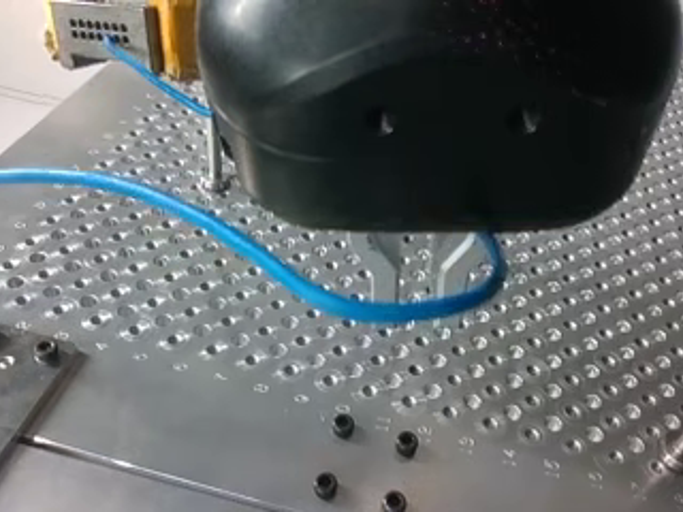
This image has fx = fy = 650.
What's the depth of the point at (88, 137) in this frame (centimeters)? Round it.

About 45 cm from the camera.

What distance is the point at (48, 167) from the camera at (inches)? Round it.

Close to 16 in.

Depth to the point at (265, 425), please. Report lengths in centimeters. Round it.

It's 29 cm away.

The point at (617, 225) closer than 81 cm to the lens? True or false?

True.

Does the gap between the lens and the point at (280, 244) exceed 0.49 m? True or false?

False.

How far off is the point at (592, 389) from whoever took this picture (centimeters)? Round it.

33 cm or so.

